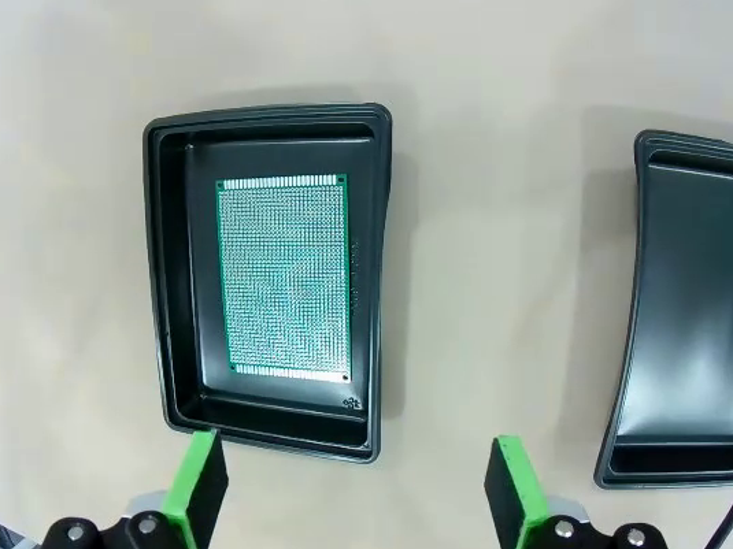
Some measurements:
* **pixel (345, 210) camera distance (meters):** 0.267
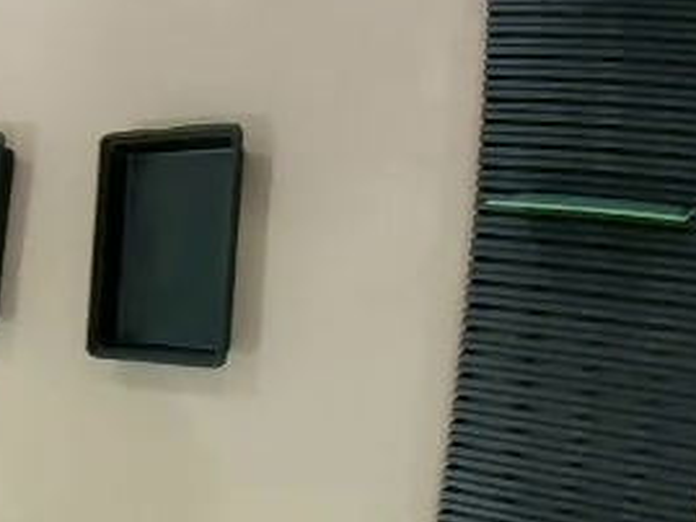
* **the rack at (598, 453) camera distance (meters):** 0.586
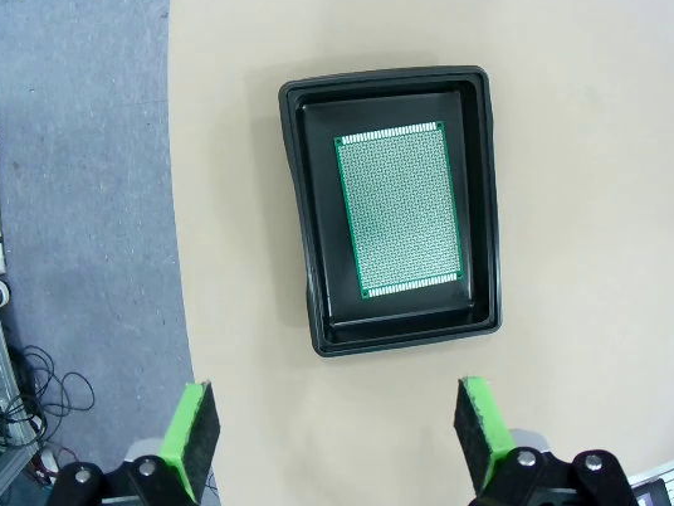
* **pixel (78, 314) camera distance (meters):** 1.238
